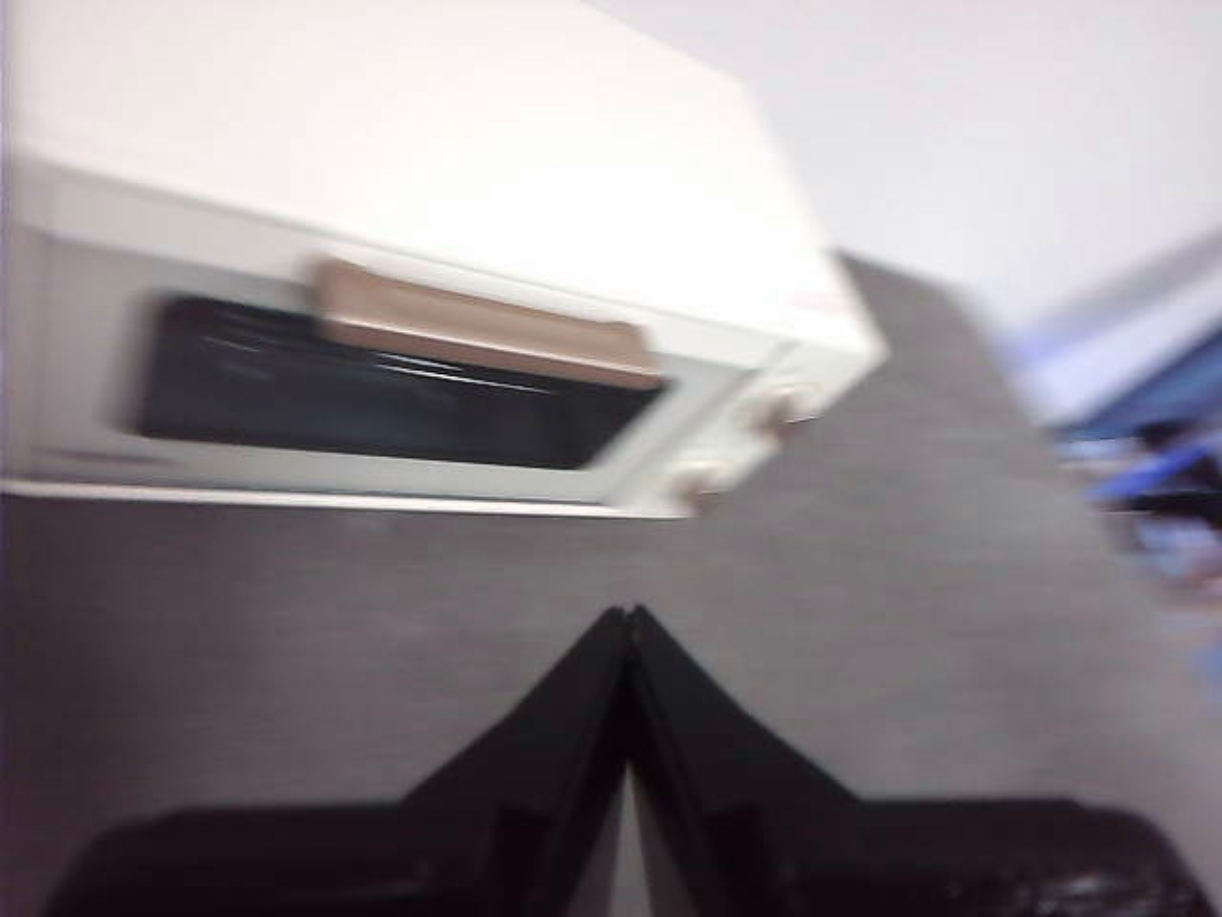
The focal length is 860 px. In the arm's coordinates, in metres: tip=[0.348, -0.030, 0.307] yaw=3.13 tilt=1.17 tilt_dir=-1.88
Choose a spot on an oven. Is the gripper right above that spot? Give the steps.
Oven: at (442, 287)
Going straight down, the gripper lands: below the picture
Error right in the picture ~ -0.012 m
Error up in the picture ~ 0.178 m
Picture right, in the arm's axes = (cos(yaw), sin(yaw)) = (cos(3.13), sin(3.13)) = (-1.000, 0.012)
Picture up, in the arm's axes = (-sin(yaw), cos(yaw)) = (-0.012, -1.000)
Move = error right * picture right + error up * picture up = -0.012 * (-1.000, 0.012) + 0.178 * (-0.012, -1.000) = (0.010, -0.178) m
Target = tip + move = (0.348, -0.030) + (0.010, -0.178) = (0.358, -0.208) m
Distance to move = sqrt(0.010**2 + (-0.178)**2) = 0.178 m
Lined up (within 0.02 m)? 0.178 >= 0.02, so no
